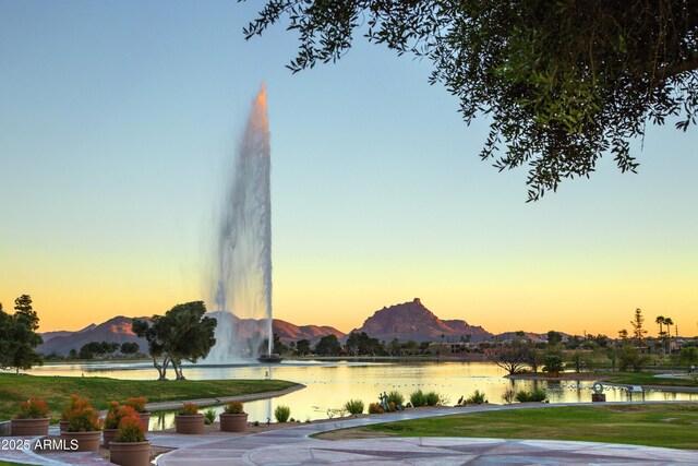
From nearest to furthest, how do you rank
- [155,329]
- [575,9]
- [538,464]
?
[575,9]
[538,464]
[155,329]

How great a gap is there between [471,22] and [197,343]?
2588 inches

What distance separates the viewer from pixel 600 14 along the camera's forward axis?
6852mm

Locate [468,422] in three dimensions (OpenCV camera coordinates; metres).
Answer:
(5.16, 8.19, 31.88)

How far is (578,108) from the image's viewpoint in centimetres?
760

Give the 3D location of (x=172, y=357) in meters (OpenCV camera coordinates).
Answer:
(-17.43, 12.30, 73.06)

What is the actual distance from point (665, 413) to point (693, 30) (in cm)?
3302

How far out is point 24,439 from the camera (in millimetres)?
22219

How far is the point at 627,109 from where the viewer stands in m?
9.41

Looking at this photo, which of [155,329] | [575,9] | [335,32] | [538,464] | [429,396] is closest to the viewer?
[575,9]

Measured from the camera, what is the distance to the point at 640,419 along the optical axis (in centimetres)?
3375

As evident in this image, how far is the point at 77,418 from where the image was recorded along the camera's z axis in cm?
2052

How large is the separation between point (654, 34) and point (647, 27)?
0.79 ft

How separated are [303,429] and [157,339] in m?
44.5

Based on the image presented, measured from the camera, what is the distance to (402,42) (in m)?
9.91

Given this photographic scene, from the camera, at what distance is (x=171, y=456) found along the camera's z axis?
20953mm

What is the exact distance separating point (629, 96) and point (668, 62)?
976mm

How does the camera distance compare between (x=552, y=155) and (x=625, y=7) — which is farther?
(x=552, y=155)

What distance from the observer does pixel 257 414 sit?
158 feet

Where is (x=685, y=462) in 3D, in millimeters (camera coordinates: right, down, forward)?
(8873, 6040, 19469)

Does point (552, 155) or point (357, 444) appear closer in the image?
point (552, 155)

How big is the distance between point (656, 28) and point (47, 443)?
61.6 feet

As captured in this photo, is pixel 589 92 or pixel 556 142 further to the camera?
pixel 556 142
